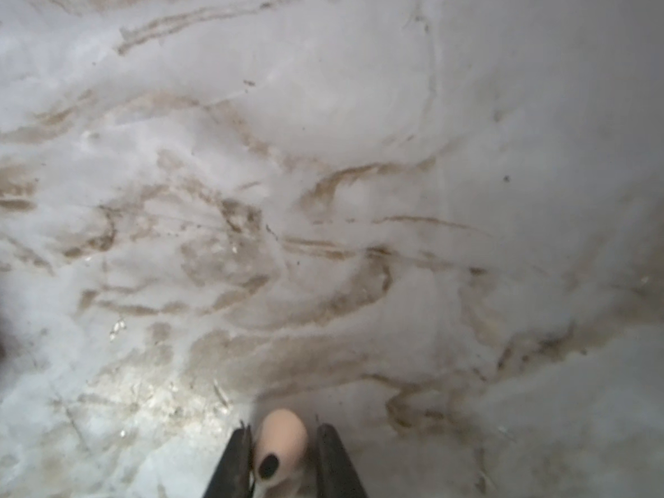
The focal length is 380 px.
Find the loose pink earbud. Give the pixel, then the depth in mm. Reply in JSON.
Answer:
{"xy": [281, 445], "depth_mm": 92}

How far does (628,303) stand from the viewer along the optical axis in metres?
0.094

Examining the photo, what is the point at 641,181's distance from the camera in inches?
3.61

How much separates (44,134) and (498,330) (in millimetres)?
127

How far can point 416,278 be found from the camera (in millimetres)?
95

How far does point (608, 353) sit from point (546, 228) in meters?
0.030

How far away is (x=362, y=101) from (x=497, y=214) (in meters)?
0.040

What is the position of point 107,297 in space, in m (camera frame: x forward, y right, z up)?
(0.097, -0.062, -0.012)

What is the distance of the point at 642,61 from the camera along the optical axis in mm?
89

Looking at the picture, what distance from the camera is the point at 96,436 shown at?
0.101 m

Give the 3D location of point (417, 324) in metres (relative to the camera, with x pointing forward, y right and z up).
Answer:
(0.096, 0.020, -0.017)

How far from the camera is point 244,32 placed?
9.0 cm

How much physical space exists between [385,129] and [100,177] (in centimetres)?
7.6

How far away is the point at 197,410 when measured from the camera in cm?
10.0

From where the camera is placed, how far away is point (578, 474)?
99 millimetres
